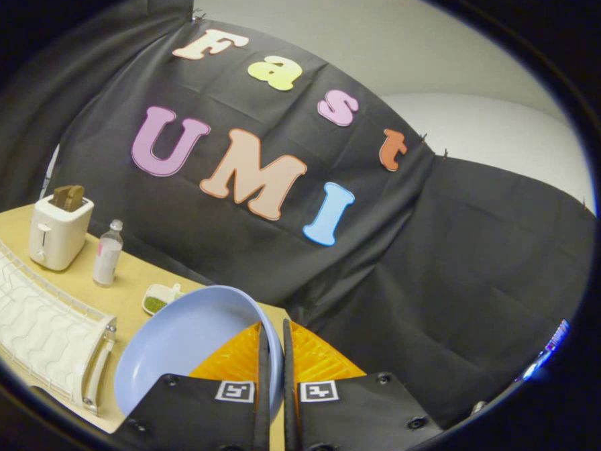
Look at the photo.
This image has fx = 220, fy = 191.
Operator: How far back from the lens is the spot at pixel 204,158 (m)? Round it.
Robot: ~0.76 meters
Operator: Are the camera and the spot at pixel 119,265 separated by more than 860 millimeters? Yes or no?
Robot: No
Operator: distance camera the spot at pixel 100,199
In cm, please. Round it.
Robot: ~60 centimeters
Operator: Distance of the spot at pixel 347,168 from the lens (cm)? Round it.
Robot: ~102 centimeters
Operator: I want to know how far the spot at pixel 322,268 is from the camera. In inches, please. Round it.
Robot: ~37 inches
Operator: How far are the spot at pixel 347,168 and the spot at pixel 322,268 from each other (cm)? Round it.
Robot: ~55 centimeters
